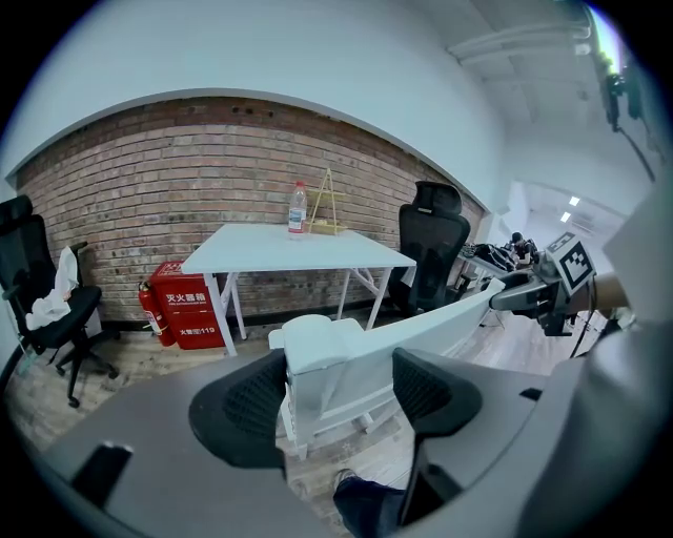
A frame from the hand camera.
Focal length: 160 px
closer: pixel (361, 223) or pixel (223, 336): pixel (223, 336)
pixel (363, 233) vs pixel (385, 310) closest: pixel (363, 233)
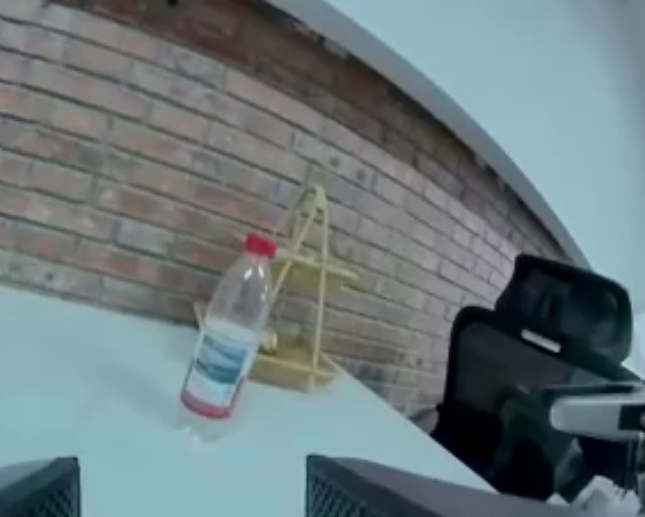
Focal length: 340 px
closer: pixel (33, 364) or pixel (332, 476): pixel (332, 476)
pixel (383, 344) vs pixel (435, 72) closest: pixel (435, 72)
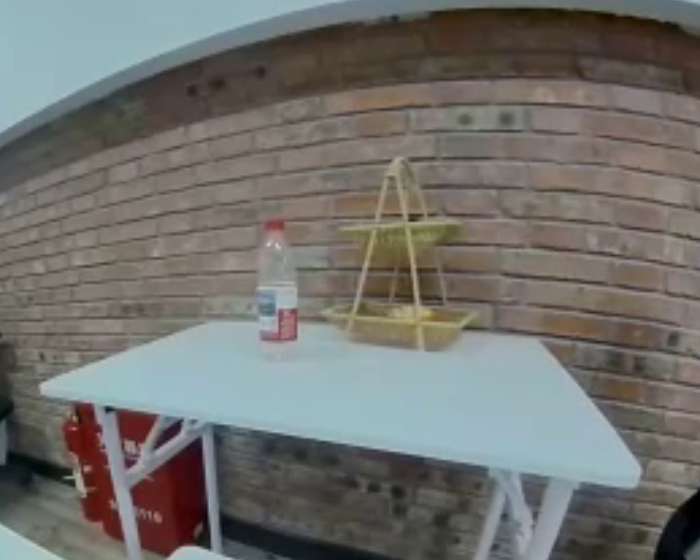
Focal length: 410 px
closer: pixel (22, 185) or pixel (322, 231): pixel (322, 231)
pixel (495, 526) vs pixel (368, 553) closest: pixel (495, 526)
